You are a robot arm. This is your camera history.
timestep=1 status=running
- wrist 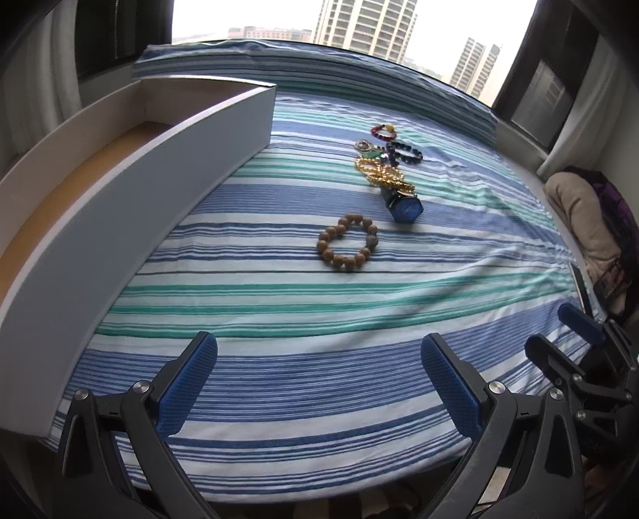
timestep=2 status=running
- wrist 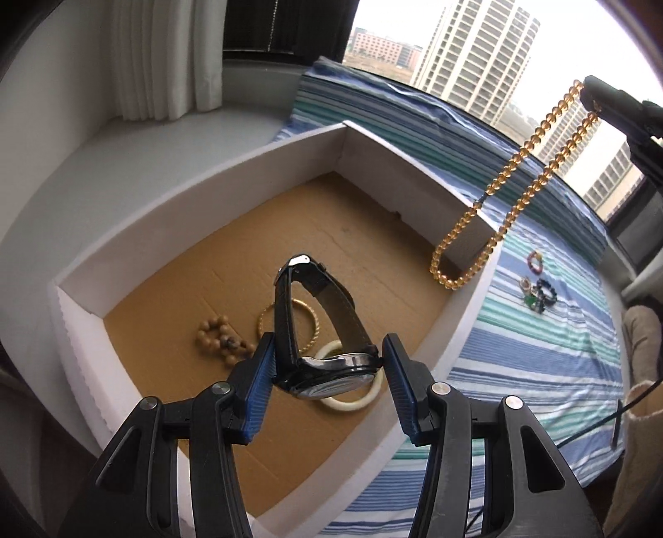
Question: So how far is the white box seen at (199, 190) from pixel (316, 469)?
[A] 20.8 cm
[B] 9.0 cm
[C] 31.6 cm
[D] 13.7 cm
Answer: [C] 31.6 cm

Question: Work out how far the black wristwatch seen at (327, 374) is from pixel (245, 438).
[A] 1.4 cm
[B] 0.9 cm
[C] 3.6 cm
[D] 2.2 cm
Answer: [C] 3.6 cm

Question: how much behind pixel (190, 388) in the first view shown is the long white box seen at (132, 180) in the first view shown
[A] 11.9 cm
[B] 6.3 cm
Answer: [B] 6.3 cm

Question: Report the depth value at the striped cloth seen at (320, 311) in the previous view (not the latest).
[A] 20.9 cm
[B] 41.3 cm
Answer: [A] 20.9 cm

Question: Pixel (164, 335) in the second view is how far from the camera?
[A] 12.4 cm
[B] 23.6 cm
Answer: [B] 23.6 cm

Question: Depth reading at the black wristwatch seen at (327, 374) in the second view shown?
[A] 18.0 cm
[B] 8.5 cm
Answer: [B] 8.5 cm

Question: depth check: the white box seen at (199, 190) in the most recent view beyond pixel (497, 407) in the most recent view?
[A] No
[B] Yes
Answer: [B] Yes

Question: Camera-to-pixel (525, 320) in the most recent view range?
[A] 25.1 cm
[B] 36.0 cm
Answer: [B] 36.0 cm

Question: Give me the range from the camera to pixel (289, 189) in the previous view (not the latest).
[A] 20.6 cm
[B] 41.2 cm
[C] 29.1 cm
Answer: [C] 29.1 cm

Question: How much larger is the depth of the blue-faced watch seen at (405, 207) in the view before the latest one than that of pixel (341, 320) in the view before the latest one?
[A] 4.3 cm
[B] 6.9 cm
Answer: [B] 6.9 cm

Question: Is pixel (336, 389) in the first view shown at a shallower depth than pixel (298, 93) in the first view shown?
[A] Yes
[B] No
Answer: [A] Yes

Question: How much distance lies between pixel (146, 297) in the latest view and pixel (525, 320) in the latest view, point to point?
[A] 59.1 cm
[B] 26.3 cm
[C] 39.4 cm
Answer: [A] 59.1 cm

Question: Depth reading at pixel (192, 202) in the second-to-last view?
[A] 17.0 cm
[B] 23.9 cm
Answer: [B] 23.9 cm

